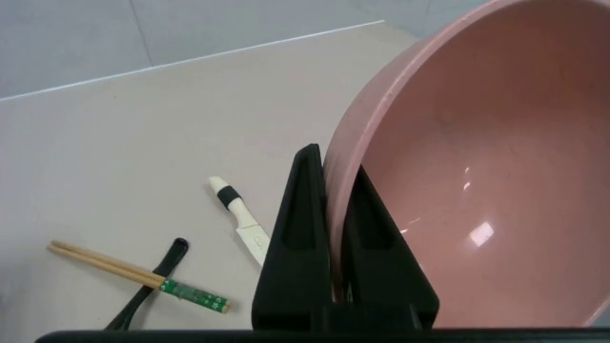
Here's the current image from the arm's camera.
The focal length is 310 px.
> Is the distance from the camera to the bowl at column 477, row 171 greater than the distance to the black utensil handle at column 172, row 257?
No
> how far is point column 437, row 185 from the black utensil handle at column 172, row 257 in real life
30.7 cm
> The bowl at column 477, row 171 from point column 291, row 220, distance?
10.9 cm
> distance point column 89, row 151 and point column 285, row 56
46.7 cm
> Need depth of point column 89, row 151 from the camera.
49.8 cm
> What's the distance to point column 437, row 185 from the camera position?
15.1 cm
> Which lies at a shorter distance from the camera: point column 263, row 234 or point column 285, row 56?
Point column 263, row 234
